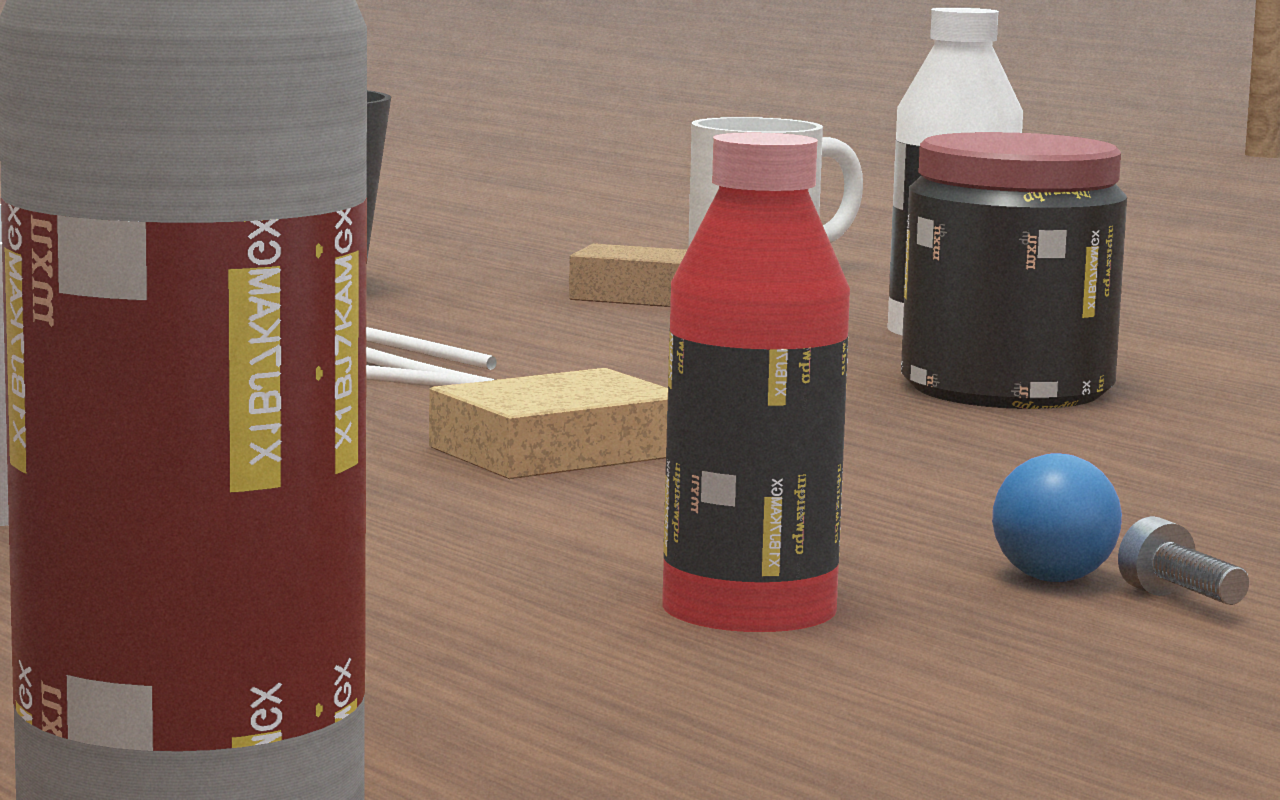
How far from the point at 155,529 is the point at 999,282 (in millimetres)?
589

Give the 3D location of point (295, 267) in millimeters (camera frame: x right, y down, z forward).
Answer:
(-70, -27, 554)

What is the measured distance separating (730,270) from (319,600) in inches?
9.31

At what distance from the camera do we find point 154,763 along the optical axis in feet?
1.85

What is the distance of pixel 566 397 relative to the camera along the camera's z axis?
993 millimetres

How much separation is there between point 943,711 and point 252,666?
0.23 m

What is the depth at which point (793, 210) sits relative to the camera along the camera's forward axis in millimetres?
781

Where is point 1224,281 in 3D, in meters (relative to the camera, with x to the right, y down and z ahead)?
(0.303, -0.062, 1.422)

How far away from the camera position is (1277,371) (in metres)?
1.19

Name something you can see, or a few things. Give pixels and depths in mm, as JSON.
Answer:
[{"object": "bolt", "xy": [1176, 563], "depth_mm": 827}, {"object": "box", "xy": [550, 422], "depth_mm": 970}]

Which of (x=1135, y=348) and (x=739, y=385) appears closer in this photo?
(x=739, y=385)

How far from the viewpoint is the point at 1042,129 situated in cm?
209.8

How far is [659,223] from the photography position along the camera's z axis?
1.57 metres

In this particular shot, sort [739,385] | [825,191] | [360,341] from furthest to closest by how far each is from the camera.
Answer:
1. [825,191]
2. [739,385]
3. [360,341]

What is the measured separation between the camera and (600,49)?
2.70m

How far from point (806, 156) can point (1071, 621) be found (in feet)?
0.53

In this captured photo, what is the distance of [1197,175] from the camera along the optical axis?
72.73 inches

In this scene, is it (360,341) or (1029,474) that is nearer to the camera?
(360,341)
